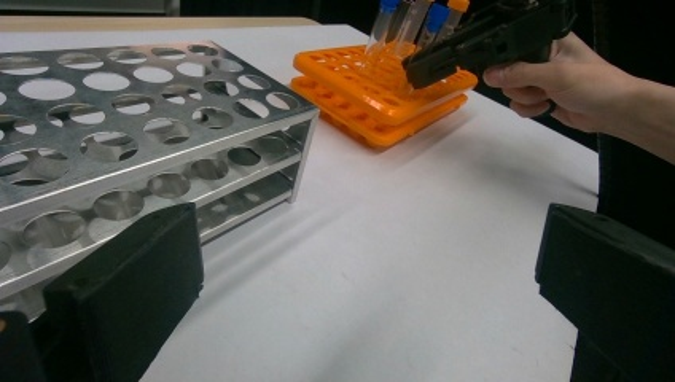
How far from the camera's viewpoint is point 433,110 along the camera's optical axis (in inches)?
15.02

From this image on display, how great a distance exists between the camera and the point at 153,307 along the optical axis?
0.068 meters

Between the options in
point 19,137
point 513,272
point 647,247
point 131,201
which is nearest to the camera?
point 647,247

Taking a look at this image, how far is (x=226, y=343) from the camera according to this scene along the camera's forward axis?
16.0 cm

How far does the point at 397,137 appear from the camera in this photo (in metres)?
0.325

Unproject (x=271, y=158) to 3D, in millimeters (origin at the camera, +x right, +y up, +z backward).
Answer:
(-39, 19, -203)

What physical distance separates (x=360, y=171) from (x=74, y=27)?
14.88 inches

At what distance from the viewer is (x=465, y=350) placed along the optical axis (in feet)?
0.637

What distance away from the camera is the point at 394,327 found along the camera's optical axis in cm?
19.2

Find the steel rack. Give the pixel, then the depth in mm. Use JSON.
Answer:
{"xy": [144, 126], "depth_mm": 144}

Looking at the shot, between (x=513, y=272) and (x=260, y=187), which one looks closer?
(x=260, y=187)

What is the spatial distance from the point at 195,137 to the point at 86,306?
10.6 centimetres

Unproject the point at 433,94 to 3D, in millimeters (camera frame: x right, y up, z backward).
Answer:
(100, 100, -358)

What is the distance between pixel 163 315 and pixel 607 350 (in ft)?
0.290

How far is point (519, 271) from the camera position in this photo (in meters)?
0.260

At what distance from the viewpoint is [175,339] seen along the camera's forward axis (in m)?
0.154

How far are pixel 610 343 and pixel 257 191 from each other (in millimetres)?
187

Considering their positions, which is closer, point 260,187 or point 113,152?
point 113,152
